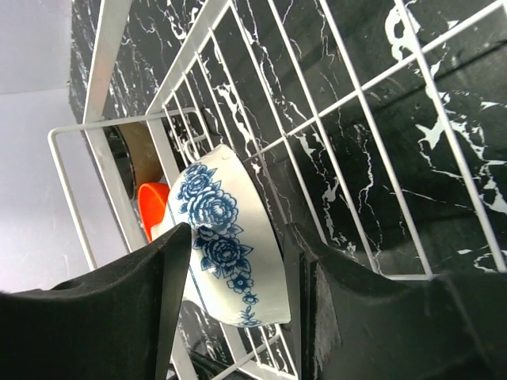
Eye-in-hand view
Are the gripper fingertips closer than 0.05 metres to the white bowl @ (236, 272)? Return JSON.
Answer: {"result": true}
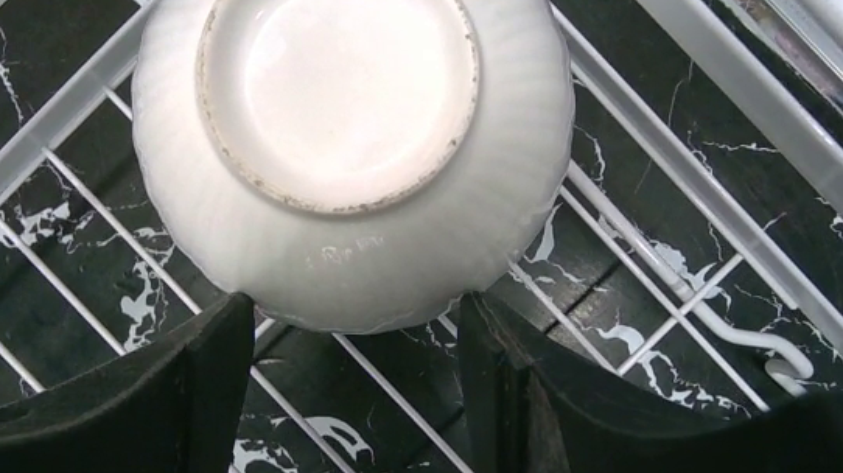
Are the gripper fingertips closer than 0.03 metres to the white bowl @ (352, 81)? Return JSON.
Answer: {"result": false}
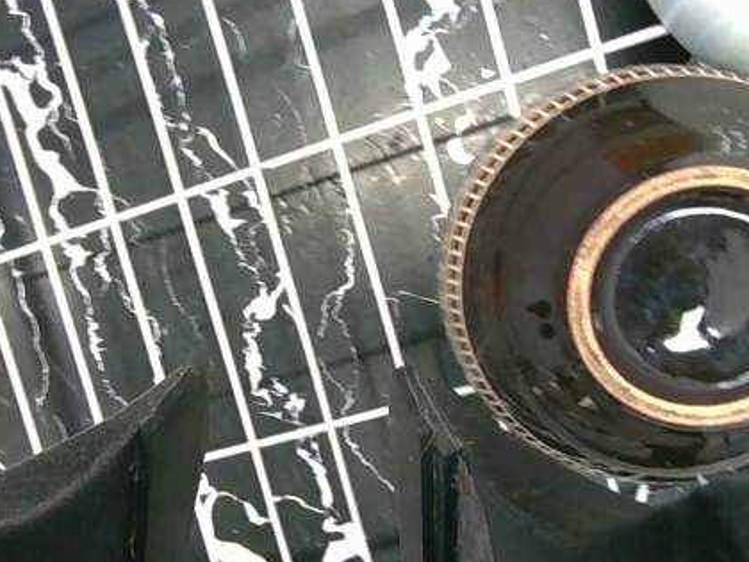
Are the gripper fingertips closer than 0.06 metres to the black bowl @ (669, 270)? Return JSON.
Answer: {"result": false}
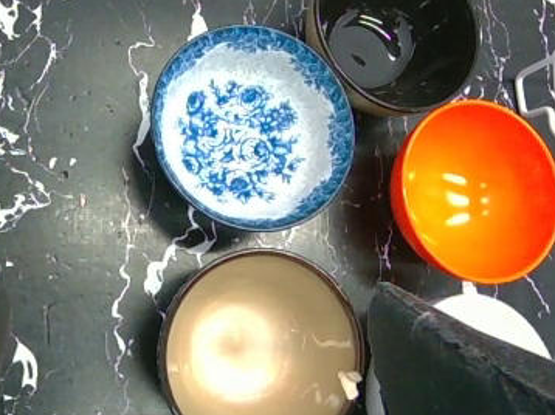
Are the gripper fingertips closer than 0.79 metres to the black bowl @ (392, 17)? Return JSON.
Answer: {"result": true}
